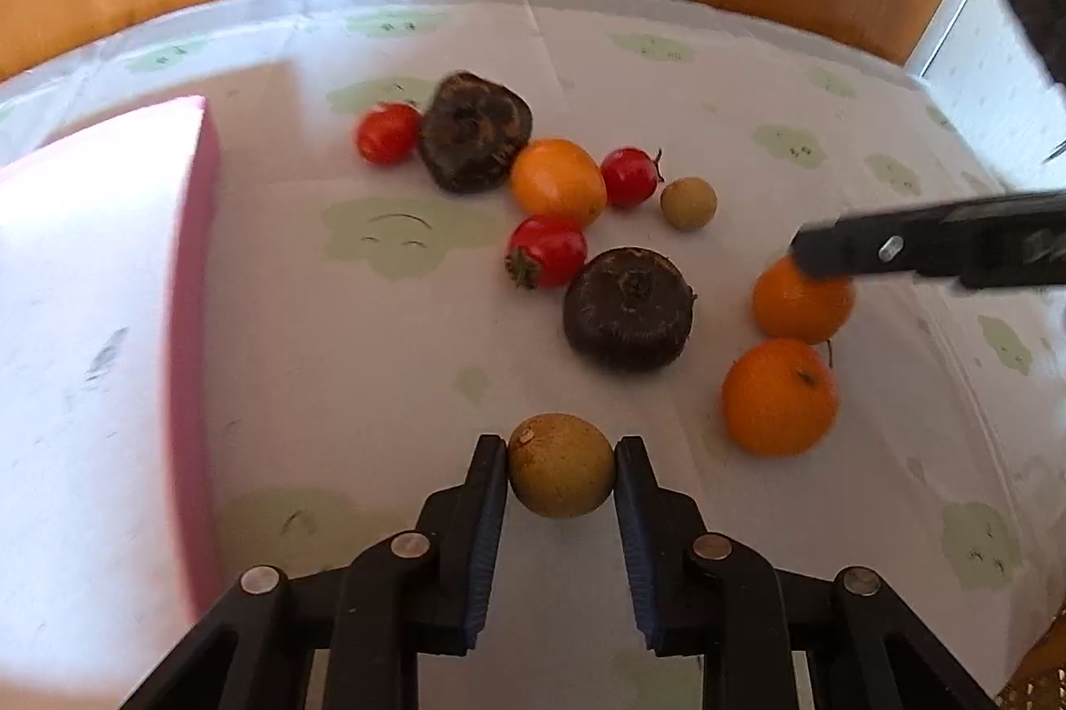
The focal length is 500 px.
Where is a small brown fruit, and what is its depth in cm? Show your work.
Position in the image: (561, 465)
Endpoints: (508, 466), (613, 466)
Apparent span = 613 - 508 = 105 px
Physical span ~ 2.3 cm
Depth = focal length * physical span / apparent span = 500 * 2.3 / 105 = 11.0 cm
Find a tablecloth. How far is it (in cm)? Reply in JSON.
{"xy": [367, 353], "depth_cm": 15.3}
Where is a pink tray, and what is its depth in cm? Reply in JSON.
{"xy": [191, 272], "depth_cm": 13.7}
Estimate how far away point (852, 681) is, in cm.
4.4
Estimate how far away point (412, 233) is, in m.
0.184
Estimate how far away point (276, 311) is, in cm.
15.3
